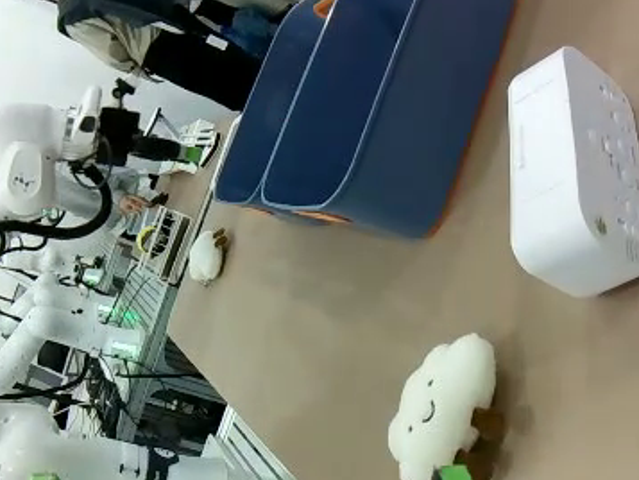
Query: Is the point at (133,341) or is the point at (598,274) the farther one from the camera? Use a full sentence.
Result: Seen from the camera, of the point at (133,341) and the point at (598,274) the further one is the point at (133,341).
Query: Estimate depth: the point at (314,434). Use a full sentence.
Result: Measured from the camera, the point at (314,434) is 22.7 inches away.
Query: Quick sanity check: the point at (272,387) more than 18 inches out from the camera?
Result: Yes.
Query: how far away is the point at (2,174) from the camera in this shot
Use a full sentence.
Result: Looking through the camera, the point at (2,174) is about 34.9 inches away.
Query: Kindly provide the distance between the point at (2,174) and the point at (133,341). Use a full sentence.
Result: A straight line from the point at (2,174) to the point at (133,341) would be 56.1 inches long.
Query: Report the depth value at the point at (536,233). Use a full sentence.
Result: The point at (536,233) has a depth from the camera of 12.5 inches.
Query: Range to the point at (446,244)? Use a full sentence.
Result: Looking through the camera, the point at (446,244) is about 20.0 inches away.
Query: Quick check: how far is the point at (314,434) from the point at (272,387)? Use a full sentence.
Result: A straight line from the point at (314,434) to the point at (272,387) would be 4.9 inches long.
